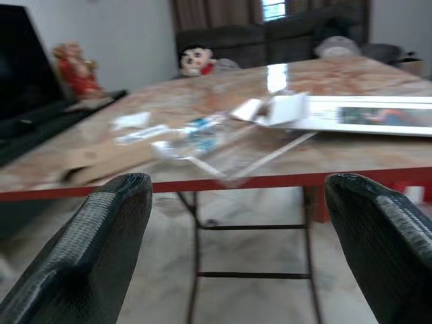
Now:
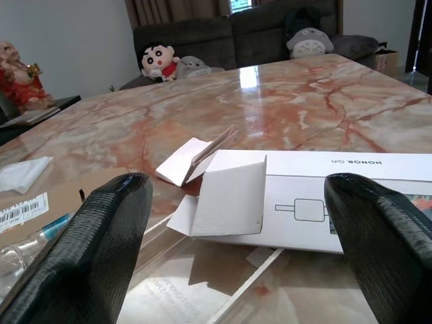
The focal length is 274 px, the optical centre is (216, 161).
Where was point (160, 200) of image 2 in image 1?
[237, 126]
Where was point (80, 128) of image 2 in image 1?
[158, 100]
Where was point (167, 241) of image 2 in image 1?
[248, 138]
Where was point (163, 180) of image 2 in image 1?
[235, 119]
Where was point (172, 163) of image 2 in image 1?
[240, 110]
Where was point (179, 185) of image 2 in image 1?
[246, 119]
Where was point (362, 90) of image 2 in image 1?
[373, 76]
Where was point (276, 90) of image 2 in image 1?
[307, 77]
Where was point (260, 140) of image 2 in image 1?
hidden
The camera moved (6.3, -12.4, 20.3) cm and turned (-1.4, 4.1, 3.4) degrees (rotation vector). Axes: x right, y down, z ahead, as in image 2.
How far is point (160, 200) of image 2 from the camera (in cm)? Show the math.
Match in image 1: (237, 126)
Lens distortion: small
With the camera's turn undone = (237, 126) rotated by (1.4, -4.1, -3.4) degrees = (215, 119)
Parallax in y = 119 - 200 = -81 px
Pixels from centre = 119 - 161 = -42 px
Depth = (focal length * move down - pixels from centre * move ahead) / parallax = (274 * (-12.4) - (-42) * 20.3) / (-81) = (-3397.6 - (-852.6)) / (-81) = -2545 / (-81) = 31.4 cm
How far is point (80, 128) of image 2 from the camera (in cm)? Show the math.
Match in image 1: (158, 100)
Lens distortion: small
With the camera's turn undone = (158, 100) rotated by (1.4, -4.1, -3.4) degrees = (133, 96)
Parallax in x = 133 - 80 = 53 px
Pixels from centre = 133 - 216 = -83 px
Depth = (focal length * move right - pixels from centre * move ahead) / parallax = (274 * 6.3 - (-83) * 20.3) / 53 = (1726.2 - (-1684.9)) / 53 = 3411.1 / 53 = 64.4 cm
